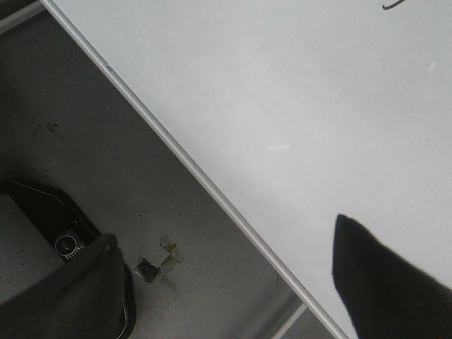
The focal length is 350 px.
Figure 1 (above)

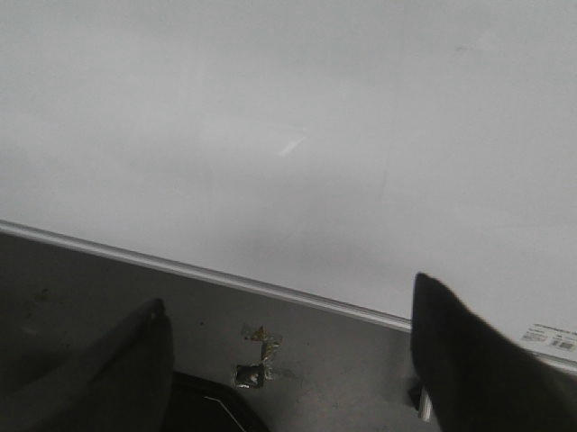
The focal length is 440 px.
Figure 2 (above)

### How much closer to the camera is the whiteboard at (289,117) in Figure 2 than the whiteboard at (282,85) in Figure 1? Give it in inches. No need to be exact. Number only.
2

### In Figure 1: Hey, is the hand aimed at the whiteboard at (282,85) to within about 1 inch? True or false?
False.

